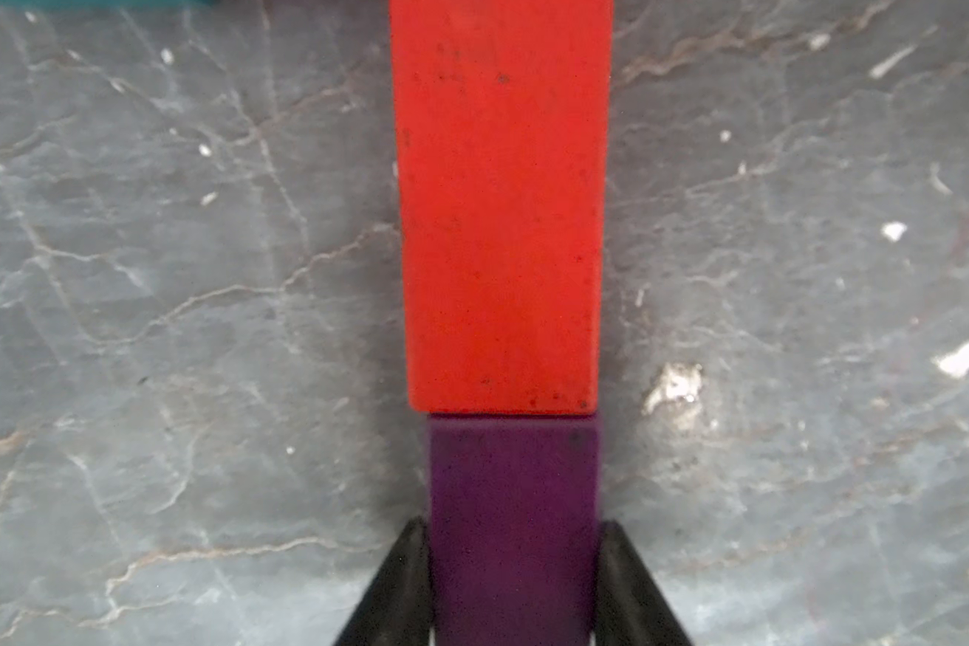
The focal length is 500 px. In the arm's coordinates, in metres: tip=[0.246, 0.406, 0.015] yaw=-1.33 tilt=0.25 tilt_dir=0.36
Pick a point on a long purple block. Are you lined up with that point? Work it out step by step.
Long purple block: pixel (512, 517)
Spot straight below the gripper: (527, 542)
Gap right in the image ≈ -0.003 m
Gap up in the image ≈ 0.014 m
Image right, in the arm's axes = (cos(yaw), sin(yaw)) = (cos(-1.33), sin(-1.33)) = (0.238, -0.971)
Image up, in the arm's axes = (-sin(yaw), cos(yaw)) = (0.971, 0.238)
Move = gap right * image right + gap up * image up = -0.003 * (0.238, -0.971) + 0.014 * (0.971, 0.238) = (0.013, 0.006) m
New position = tip + move = (0.246, 0.406) + (0.013, 0.006) = (0.259, 0.412) m
Length of the move = sqrt(0.013^2 + 0.006^2) = 0.014 m
Lined up (within 0.02 m)? 0.014 < 0.02, so yes
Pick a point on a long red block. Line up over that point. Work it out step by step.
Long red block: pixel (527, 249)
Spot straight below the gripper: (527, 542)
Gap right in the image ≈ -0.001 m
Gap up in the image ≈ 0.056 m
Image right, in the arm's axes = (cos(yaw), sin(yaw)) = (cos(-1.33), sin(-1.33)) = (0.238, -0.971)
Image up, in the arm's axes = (-sin(yaw), cos(yaw)) = (0.971, 0.238)
Move = gap right * image right + gap up * image up = -0.001 * (0.238, -0.971) + 0.056 * (0.971, 0.238) = (0.054, 0.014) m
New position = tip + move = (0.246, 0.406) + (0.054, 0.014) = (0.300, 0.420) m
Length of the move = sqrt(0.054^2 + 0.014^2) = 0.056 m
Lined up already (within 0.02 m)? 0.056 >= 0.02, so no
